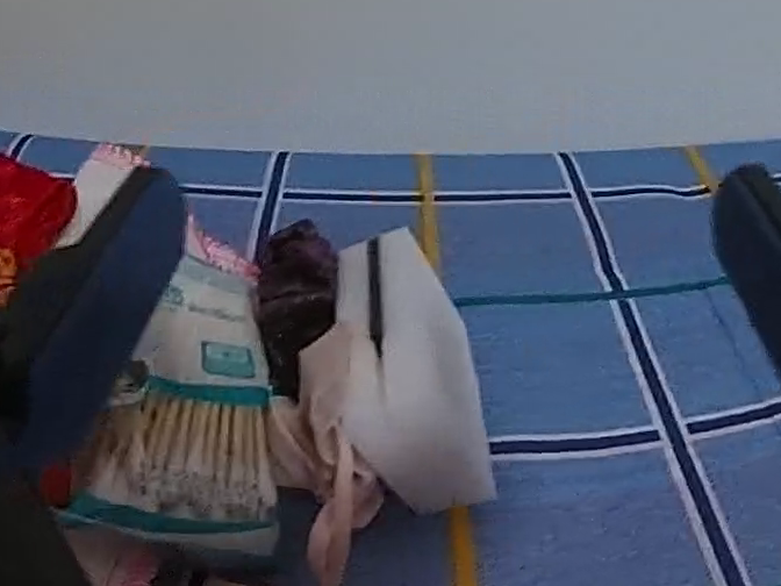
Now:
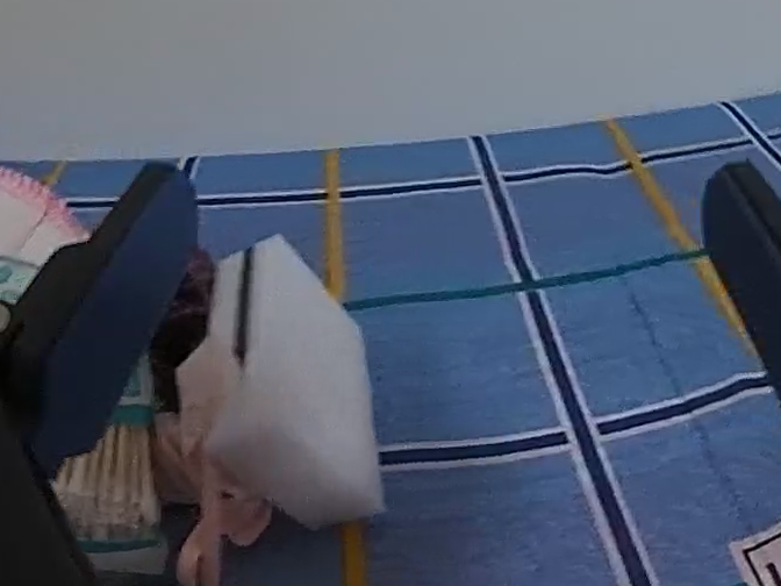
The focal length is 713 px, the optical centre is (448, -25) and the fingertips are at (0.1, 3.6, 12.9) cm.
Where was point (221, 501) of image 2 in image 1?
[352, 482]
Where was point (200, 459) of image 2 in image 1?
[337, 439]
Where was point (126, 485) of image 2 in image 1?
[243, 466]
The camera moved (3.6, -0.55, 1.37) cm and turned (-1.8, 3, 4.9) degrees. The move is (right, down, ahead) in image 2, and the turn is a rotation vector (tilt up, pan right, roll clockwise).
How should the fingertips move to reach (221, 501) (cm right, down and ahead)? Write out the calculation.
Same point in image 1: (352, 482)
Lens distortion: too large to triangulate
Depth ≈ 13.7 cm
Right of the camera ≈ -5.7 cm
Down from the camera ≈ 13.3 cm
From the fingertips = (right, down, depth) - fingertips = (-5.7, 13.3, 13.7) - (0.1, 3.6, 12.9) = (-5.8, 9.7, 0.8) cm
If I closed now, would that point be between the fingertips? no
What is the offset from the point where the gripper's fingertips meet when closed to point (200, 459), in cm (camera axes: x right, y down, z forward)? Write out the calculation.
Same point in image 1: (337, 439)
Lens distortion: too large to triangulate
Depth ≈ 14.7 cm
Right of the camera ≈ -6.5 cm
Down from the camera ≈ 12.7 cm
From the fingertips = (right, down, depth) - fingertips = (-6.5, 12.7, 14.7) - (0.1, 3.6, 12.9) = (-6.6, 9.1, 1.8) cm
If I closed now, would that point be between the fingertips? no
